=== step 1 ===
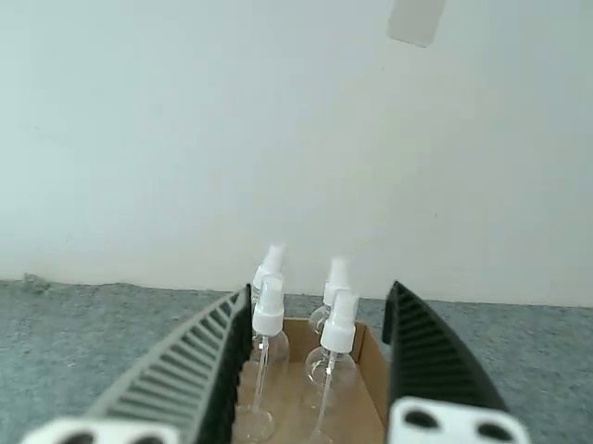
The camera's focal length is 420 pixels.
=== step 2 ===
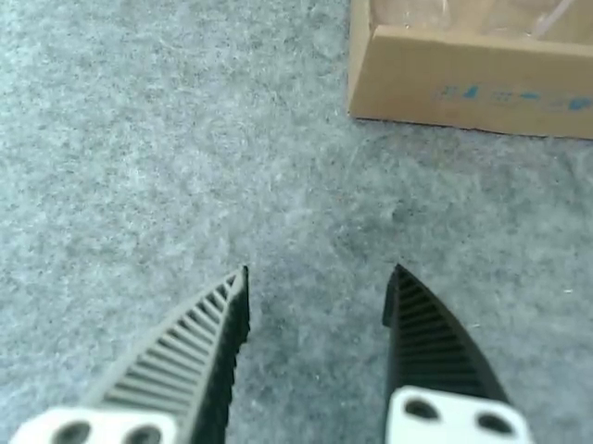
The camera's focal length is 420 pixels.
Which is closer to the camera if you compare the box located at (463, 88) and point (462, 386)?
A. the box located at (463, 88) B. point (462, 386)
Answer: B. point (462, 386)
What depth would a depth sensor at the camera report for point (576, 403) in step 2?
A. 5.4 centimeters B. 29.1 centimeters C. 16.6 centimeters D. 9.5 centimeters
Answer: C. 16.6 centimeters
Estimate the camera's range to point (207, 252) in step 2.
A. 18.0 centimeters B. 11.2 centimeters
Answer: A. 18.0 centimeters
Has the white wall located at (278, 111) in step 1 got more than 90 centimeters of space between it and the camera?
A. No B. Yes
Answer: A. No
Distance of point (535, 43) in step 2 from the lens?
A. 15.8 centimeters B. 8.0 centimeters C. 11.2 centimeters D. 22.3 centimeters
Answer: A. 15.8 centimeters
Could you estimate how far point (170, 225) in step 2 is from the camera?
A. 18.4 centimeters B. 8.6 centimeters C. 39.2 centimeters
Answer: A. 18.4 centimeters
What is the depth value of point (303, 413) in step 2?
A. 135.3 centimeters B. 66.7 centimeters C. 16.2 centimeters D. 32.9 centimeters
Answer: C. 16.2 centimeters
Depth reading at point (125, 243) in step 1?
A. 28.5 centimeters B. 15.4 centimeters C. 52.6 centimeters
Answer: C. 52.6 centimeters
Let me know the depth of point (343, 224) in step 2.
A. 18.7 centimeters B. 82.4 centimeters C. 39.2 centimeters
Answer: A. 18.7 centimeters
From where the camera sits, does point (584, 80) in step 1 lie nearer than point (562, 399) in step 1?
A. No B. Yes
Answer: A. No
